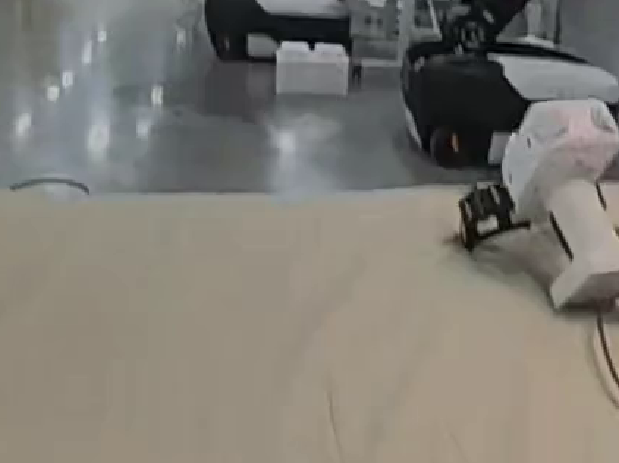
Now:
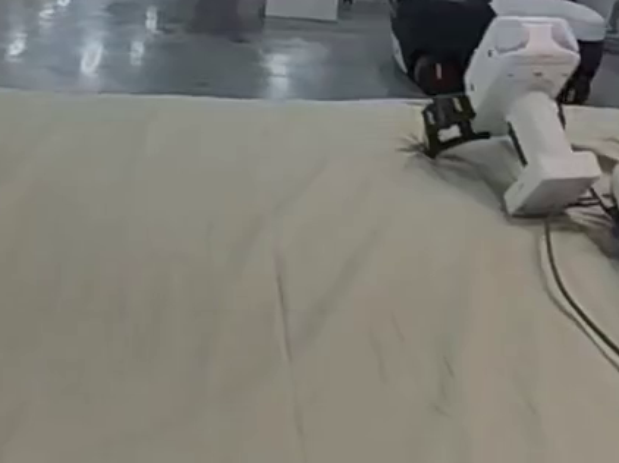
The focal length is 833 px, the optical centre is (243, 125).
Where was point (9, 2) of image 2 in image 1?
[15, 86]
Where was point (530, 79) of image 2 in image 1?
[570, 167]
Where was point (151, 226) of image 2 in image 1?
[190, 343]
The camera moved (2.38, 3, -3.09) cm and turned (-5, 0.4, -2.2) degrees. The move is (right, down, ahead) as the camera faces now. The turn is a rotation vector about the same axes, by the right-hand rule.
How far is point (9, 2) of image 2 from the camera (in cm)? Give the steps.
In image 1: (15, 86)
Lens distortion: too large to triangulate
Depth by eye: about 353.6 cm
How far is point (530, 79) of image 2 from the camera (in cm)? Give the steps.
In image 1: (570, 167)
Lens distortion: too large to triangulate
Depth by eye: about 78.7 cm
